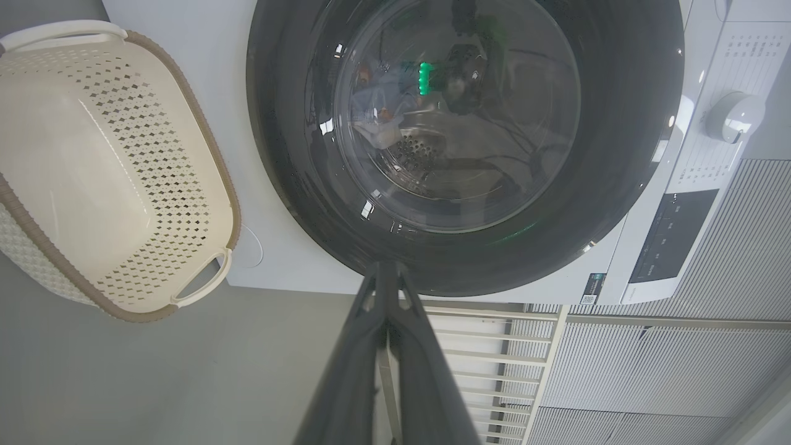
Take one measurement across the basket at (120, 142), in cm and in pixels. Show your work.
Actual size ~ 28.9 cm
Opposite edges: (120, 28), (120, 317)
Apparent size = 317 - 28 = 289 px
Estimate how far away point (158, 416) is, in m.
0.443
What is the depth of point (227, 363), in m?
0.591
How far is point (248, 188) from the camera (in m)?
0.455
